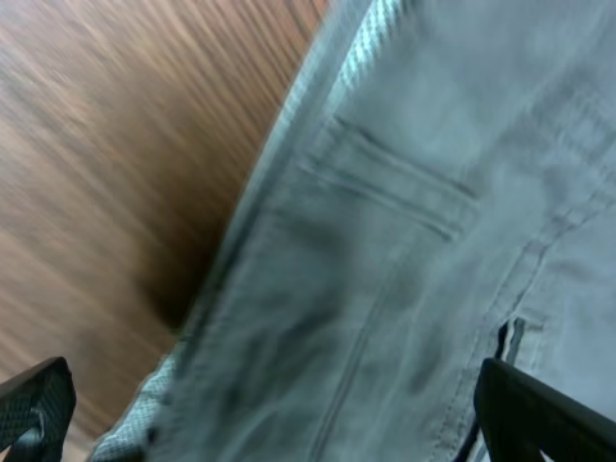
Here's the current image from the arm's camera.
Input: In the hand cam, gripper up or down to aim squarely at the grey cloth seen at (463, 207)?
Output: up
Input: To get my fingers lined up with the grey cloth seen at (463, 207), which way and how far do I move sideways?
Output: 2.5 inches to the right
Input: Quick check: fingertips to the grey cloth seen at (463, 207), along the approach axis, how far?
Output: ~2.3 inches
